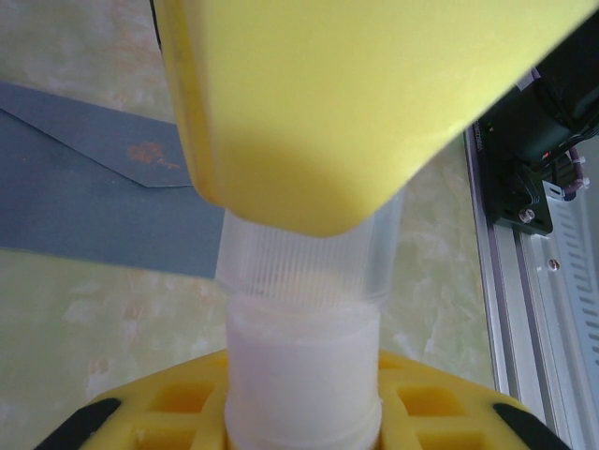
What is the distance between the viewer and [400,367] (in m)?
0.08

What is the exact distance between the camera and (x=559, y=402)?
0.900 ft

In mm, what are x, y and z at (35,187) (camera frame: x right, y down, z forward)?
(-157, -22, 216)

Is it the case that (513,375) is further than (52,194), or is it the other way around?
(513,375)

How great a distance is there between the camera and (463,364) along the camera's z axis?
26.2cm

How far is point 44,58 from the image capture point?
256 millimetres

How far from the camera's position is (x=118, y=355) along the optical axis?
195 millimetres

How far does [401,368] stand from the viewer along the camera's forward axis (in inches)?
3.03

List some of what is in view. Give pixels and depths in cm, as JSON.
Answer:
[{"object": "glue stick", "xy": [304, 375], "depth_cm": 4.9}]

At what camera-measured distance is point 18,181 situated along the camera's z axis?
215 mm

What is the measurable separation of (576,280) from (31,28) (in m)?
0.49

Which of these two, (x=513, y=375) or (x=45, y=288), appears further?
(x=513, y=375)

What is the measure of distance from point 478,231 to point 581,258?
123mm

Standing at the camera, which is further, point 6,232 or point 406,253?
point 406,253

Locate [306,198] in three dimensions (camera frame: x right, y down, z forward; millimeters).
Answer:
(1, -3, 37)

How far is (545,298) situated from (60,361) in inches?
14.10

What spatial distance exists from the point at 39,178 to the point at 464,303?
0.31m

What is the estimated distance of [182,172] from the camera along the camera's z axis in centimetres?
25.0
